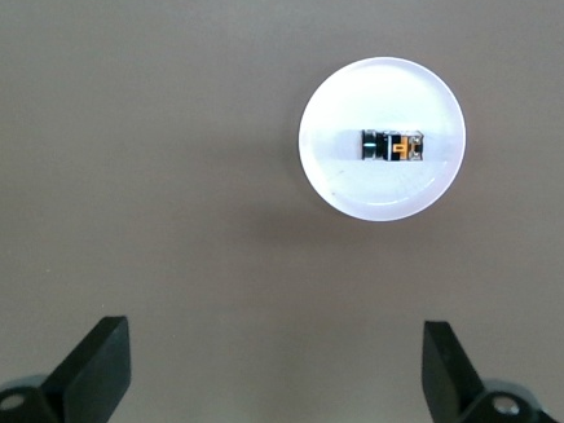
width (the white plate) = 0.185 m.
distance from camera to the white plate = 0.563 m.
